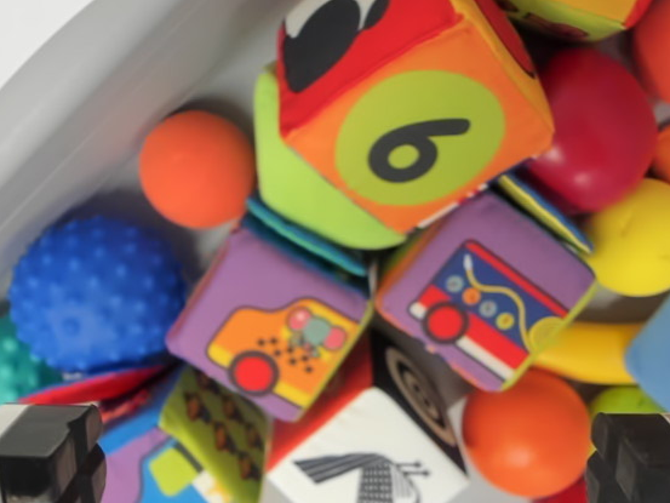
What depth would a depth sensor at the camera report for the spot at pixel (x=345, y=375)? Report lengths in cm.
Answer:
33.5
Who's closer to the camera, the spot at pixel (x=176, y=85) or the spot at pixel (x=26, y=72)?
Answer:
spot at pixel (x=26, y=72)
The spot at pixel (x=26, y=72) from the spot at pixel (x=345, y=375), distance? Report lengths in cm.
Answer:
20.6
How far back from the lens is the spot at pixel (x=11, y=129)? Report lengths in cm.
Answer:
24.2
